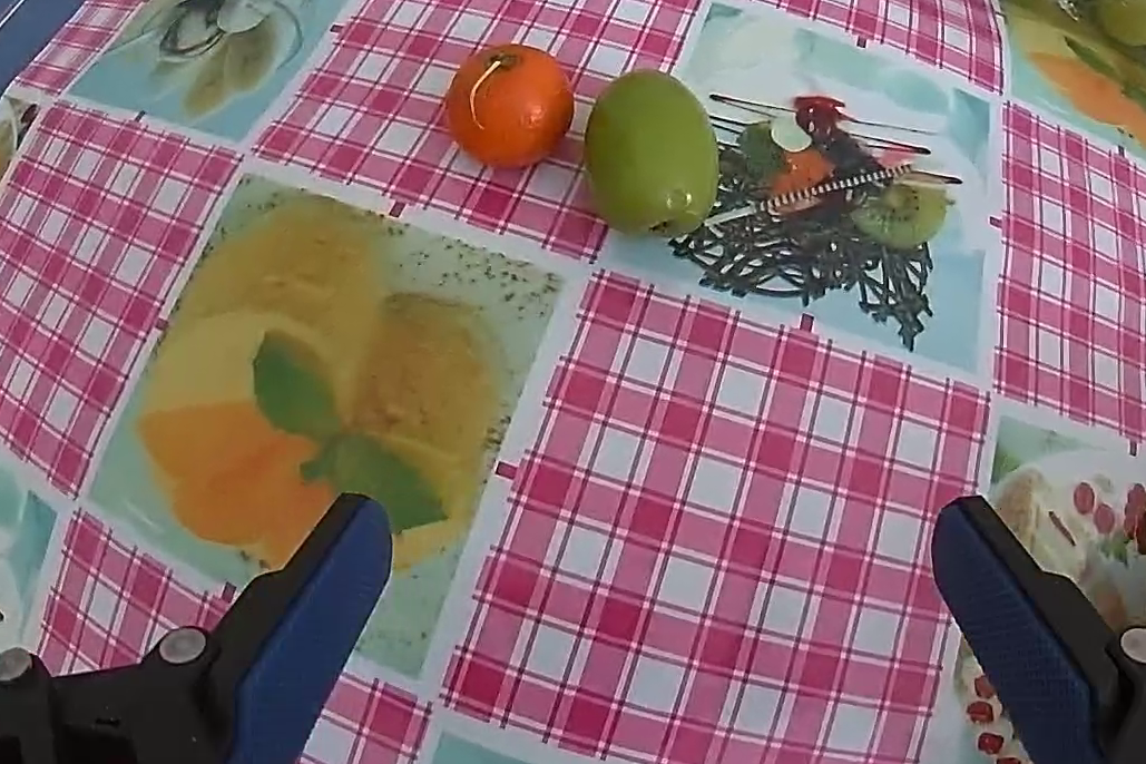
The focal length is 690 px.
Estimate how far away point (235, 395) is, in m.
0.165
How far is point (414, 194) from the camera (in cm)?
19.5
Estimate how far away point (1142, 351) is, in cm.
20.4
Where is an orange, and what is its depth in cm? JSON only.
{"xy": [508, 106], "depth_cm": 17.8}
